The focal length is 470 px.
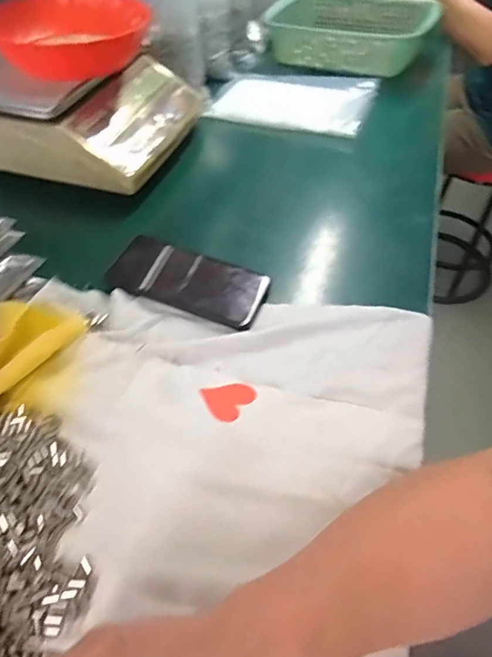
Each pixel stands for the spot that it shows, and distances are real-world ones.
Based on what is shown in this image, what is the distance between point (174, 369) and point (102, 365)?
0.063 m

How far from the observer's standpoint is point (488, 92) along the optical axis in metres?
1.207

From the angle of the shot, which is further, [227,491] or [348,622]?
[227,491]

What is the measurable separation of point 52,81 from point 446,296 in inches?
56.03

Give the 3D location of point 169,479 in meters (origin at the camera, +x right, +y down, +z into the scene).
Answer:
(-0.058, 0.115, 0.346)

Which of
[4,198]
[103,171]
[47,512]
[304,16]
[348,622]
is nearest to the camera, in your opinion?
[348,622]

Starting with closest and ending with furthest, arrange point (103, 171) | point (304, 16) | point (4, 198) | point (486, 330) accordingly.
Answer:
point (103, 171) → point (4, 198) → point (304, 16) → point (486, 330)

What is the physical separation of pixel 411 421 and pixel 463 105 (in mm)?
1146

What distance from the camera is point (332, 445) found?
37.2cm

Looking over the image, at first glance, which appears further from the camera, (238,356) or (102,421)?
(238,356)

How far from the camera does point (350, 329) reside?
454 millimetres

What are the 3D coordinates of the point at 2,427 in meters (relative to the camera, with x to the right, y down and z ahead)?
(-0.199, 0.082, 0.370)

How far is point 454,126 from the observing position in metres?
1.195

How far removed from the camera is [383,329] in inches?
18.03

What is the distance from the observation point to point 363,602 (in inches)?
9.43

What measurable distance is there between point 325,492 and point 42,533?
0.674ft

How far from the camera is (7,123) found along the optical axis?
1.838ft

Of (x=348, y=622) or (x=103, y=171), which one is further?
(x=103, y=171)

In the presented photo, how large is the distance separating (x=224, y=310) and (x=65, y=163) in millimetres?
298

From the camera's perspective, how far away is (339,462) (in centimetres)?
36.3

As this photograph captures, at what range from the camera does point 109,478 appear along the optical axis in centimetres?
34.7

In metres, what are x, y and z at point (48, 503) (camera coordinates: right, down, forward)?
(-0.144, 0.129, 0.331)

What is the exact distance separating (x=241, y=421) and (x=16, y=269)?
26.0cm
